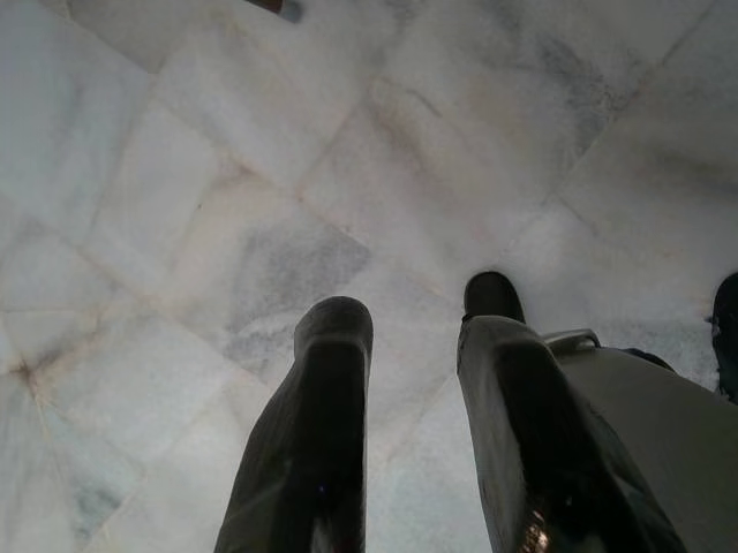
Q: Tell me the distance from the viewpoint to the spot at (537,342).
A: 8.0 centimeters.
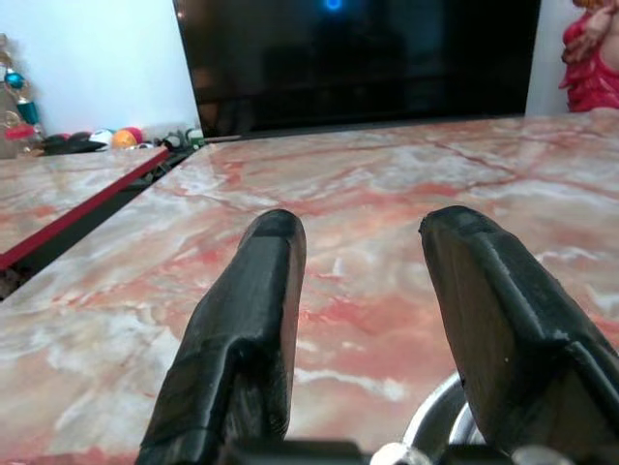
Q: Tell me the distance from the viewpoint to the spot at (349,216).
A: 48.0 centimeters.
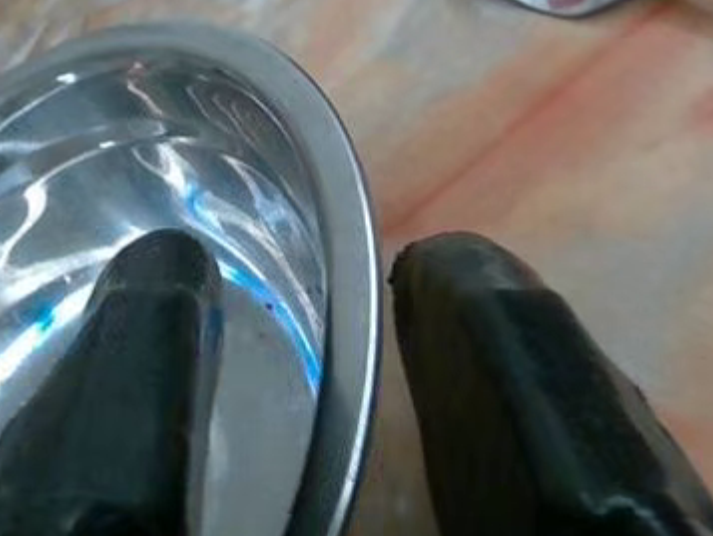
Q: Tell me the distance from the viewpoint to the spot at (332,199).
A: 10.8 centimeters.
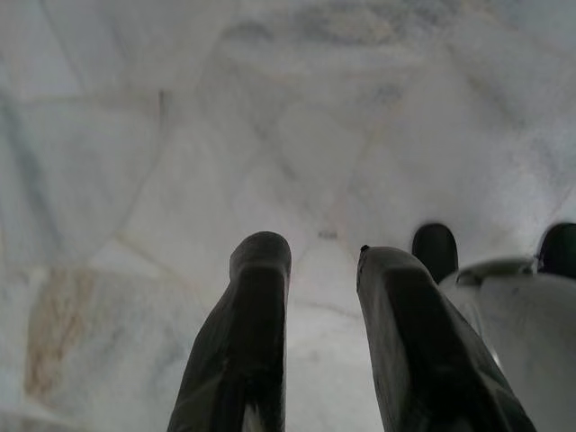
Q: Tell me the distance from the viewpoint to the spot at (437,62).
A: 60.5 centimeters.
